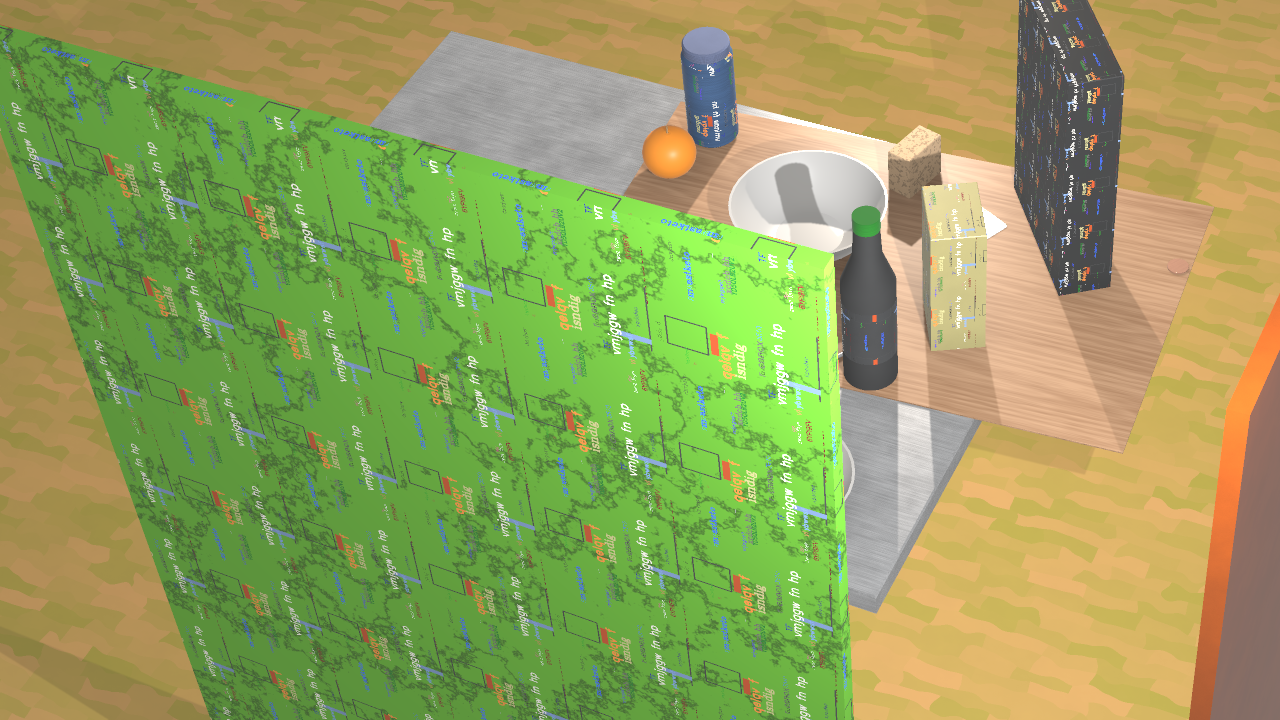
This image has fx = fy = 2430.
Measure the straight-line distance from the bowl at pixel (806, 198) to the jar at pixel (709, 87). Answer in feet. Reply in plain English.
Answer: The Euclidean distance from the bowl at pixel (806, 198) to the jar at pixel (709, 87) measures 0.6 feet.
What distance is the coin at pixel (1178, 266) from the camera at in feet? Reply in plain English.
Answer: Seen from the camera, the coin at pixel (1178, 266) lies at a depth of 9.0 feet.
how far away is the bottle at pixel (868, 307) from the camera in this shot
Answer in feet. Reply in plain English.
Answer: In this image, the depth of the bottle at pixel (868, 307) is roughly 8.4 feet.
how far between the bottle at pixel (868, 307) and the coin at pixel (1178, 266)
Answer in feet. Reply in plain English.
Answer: In the real scene, the bottle at pixel (868, 307) and the coin at pixel (1178, 266) are separated by 1.4 feet, point to point.
